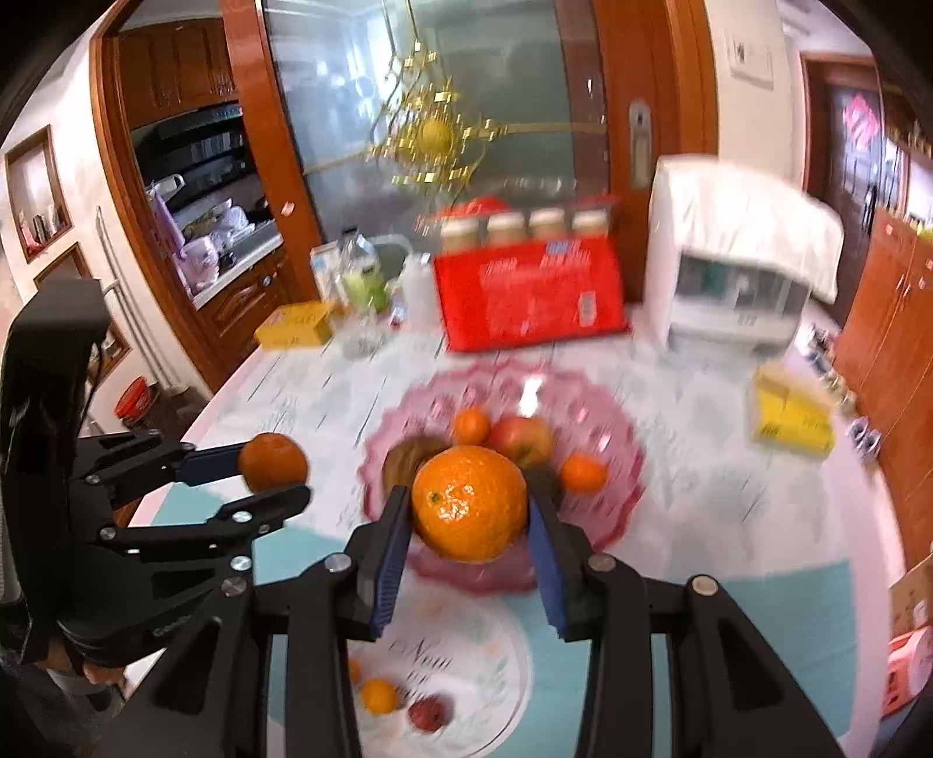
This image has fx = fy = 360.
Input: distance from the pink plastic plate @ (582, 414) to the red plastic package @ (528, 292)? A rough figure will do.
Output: Approximately 205 mm.
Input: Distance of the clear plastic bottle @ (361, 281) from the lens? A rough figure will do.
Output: Approximately 613 mm.
